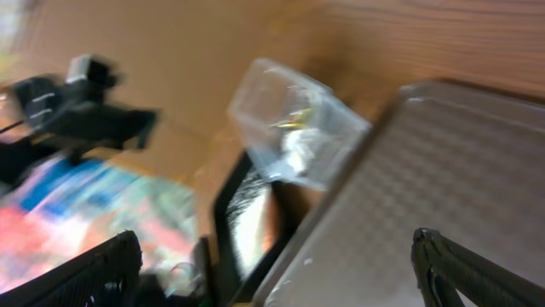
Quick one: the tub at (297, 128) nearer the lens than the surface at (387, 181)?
no

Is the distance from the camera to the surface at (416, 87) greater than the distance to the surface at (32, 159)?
no

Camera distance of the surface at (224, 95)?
94.2 cm

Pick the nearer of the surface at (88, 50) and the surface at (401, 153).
the surface at (401, 153)

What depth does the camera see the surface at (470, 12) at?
30.4 cm

